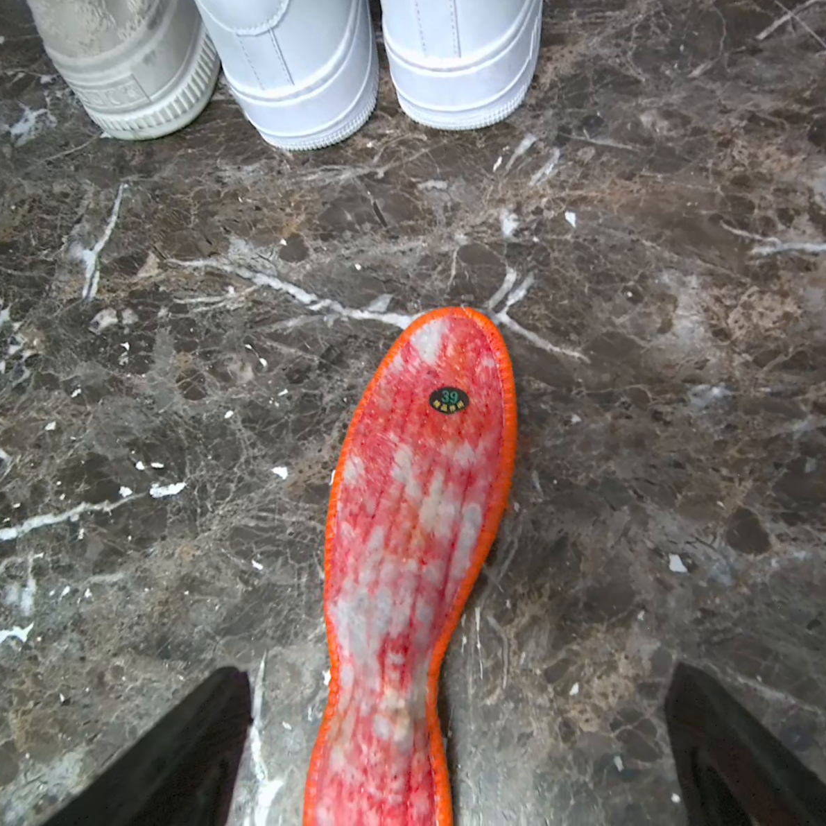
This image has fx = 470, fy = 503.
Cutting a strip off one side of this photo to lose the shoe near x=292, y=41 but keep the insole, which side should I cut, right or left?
Left.
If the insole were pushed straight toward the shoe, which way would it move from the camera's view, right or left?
Left.
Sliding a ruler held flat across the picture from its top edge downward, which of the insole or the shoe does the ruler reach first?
The shoe.
